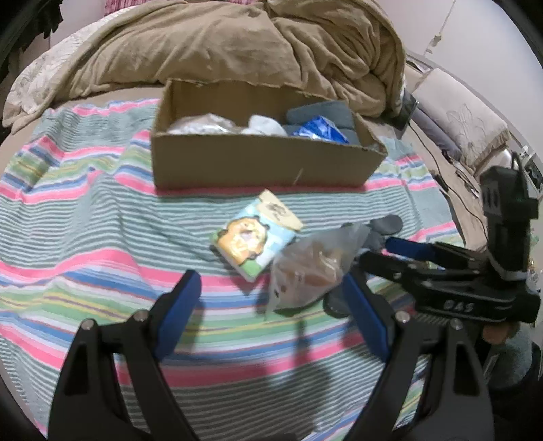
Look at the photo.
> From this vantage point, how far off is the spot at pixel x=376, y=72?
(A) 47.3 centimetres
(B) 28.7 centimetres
A
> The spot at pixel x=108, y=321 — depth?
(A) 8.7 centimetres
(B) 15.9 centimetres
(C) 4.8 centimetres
A
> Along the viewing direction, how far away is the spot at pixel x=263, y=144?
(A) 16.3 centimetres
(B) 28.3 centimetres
A
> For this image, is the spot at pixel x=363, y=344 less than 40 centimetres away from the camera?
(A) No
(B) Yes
B
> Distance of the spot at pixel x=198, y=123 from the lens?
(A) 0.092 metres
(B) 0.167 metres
B
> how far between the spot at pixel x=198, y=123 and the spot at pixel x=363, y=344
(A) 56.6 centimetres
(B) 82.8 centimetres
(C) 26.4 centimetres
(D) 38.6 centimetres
C
